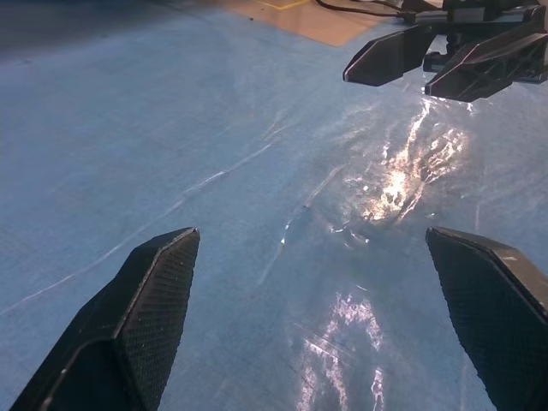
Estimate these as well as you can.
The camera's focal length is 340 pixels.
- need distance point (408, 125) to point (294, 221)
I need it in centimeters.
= 19.3
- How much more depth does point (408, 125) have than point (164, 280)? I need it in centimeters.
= 25.5
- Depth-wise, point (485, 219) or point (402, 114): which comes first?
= point (485, 219)
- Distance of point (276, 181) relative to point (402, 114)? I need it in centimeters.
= 18.9
